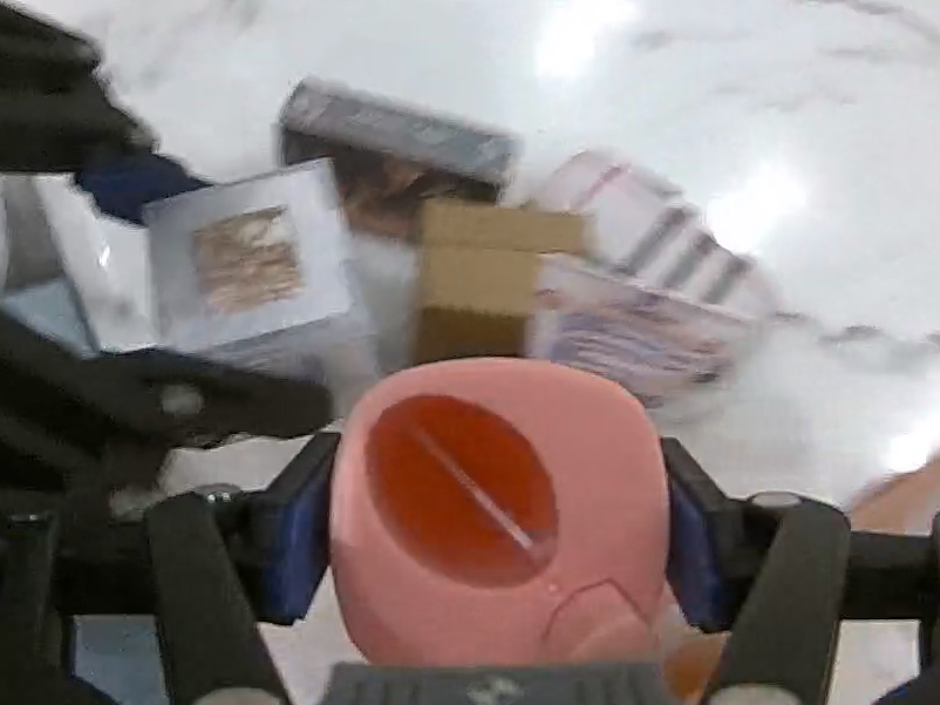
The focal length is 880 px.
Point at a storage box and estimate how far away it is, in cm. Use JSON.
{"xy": [393, 155], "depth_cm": 32.1}
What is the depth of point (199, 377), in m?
0.167
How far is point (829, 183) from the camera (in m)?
0.421
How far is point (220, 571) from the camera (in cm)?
8.0
